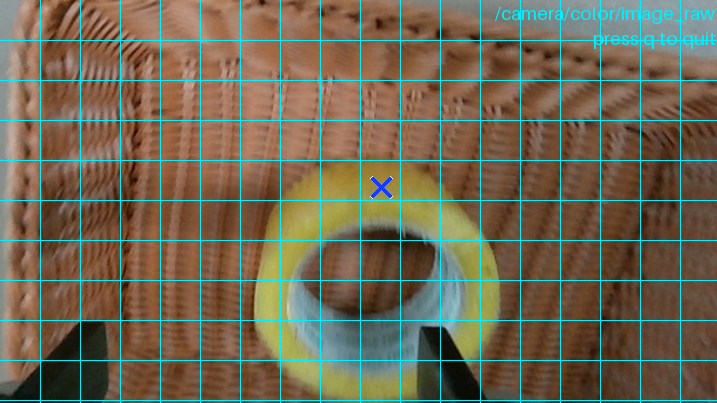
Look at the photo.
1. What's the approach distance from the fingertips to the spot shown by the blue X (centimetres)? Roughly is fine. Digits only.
8
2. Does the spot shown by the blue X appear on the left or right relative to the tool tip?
right
